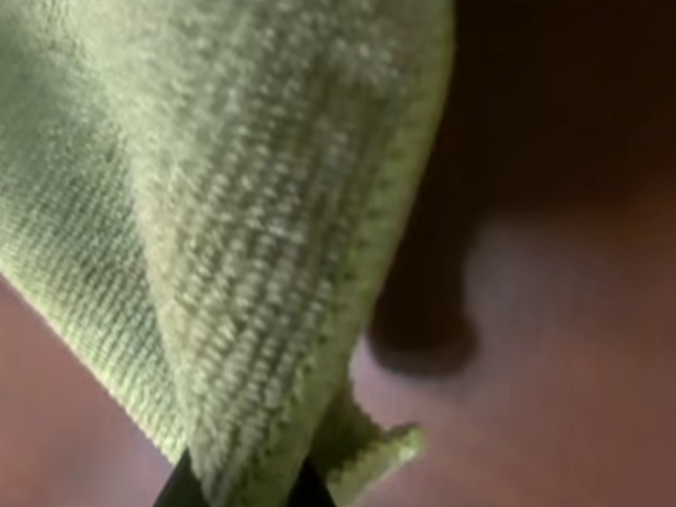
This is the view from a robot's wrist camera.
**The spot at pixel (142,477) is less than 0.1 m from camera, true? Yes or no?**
No.

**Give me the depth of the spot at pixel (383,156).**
0.084 m.

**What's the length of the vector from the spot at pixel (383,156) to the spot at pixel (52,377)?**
0.145 m.

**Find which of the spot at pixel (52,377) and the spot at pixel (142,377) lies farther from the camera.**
The spot at pixel (52,377).

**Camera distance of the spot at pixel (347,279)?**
0.085 m.

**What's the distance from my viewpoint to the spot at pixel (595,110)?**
0.091 m.

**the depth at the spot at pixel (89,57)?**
0.107 m.

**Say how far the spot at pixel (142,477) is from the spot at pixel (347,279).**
0.140 m.

